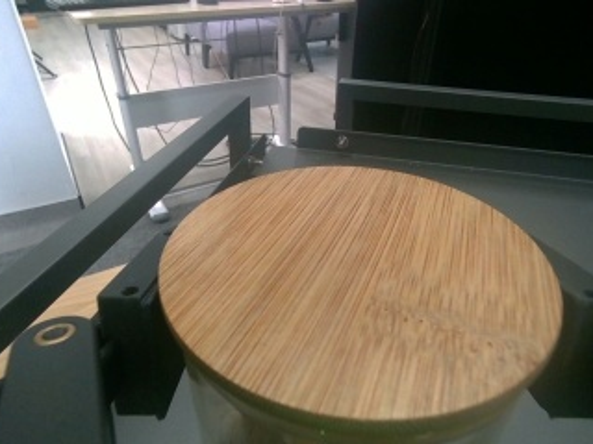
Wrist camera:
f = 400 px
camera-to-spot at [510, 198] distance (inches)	9.1
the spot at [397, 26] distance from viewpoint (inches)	46.5
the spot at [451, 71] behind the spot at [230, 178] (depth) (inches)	37.7
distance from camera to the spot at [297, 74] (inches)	123.2
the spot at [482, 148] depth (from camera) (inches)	10.1
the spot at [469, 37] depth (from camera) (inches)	43.2
